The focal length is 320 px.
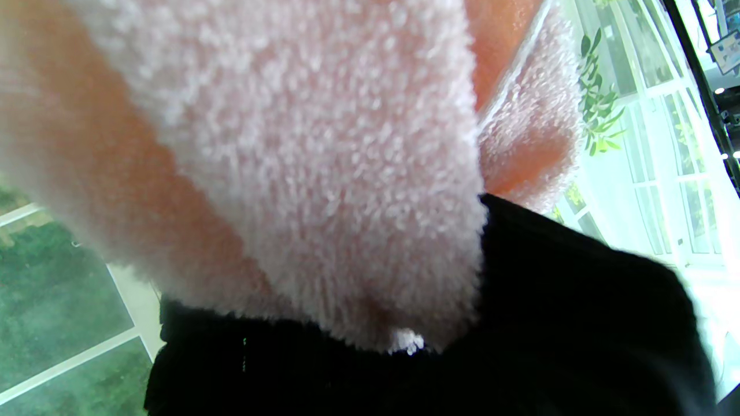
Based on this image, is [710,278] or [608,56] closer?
[608,56]

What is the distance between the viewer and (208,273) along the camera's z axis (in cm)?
6.3

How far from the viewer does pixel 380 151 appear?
5.8 centimetres

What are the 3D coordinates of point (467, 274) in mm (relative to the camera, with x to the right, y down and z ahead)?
(22, 13, 64)

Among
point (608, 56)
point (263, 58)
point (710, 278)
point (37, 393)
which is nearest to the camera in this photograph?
point (263, 58)

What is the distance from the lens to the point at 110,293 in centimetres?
43.7

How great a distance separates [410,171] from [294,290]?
33mm

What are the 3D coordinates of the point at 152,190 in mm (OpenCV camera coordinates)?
(-39, -4, 60)

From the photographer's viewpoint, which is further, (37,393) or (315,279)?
(37,393)

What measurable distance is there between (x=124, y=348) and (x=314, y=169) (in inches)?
21.28

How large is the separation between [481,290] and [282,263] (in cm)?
4.0

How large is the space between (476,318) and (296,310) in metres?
0.04

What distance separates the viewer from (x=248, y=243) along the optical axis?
2.45 inches

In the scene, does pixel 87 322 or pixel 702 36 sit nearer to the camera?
pixel 87 322

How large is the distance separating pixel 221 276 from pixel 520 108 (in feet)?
0.30

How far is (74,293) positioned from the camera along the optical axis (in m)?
0.43

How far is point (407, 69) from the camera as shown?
57 mm

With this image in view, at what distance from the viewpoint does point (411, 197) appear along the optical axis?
61mm

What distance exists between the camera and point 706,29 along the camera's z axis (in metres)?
2.78

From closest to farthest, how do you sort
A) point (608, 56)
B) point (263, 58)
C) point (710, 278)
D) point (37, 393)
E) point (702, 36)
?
point (263, 58) < point (37, 393) < point (608, 56) < point (710, 278) < point (702, 36)

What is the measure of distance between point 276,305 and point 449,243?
0.04m

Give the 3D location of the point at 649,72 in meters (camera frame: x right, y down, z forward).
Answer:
(0.613, -0.289, 0.653)

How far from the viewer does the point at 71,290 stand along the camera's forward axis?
42.7cm
